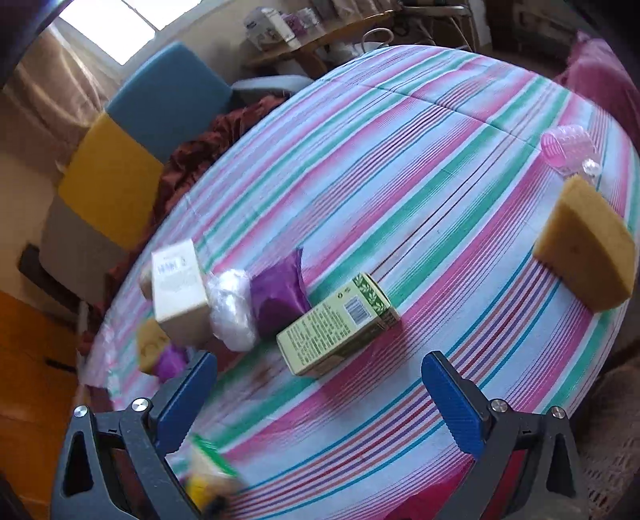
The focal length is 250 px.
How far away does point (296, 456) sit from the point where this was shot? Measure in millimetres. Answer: 147
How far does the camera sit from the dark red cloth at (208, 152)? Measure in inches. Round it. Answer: 20
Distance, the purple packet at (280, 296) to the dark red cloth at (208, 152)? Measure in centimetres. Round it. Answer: 52
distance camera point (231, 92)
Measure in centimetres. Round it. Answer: 67
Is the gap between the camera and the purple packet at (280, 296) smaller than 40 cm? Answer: yes
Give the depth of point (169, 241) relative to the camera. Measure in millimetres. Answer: 353
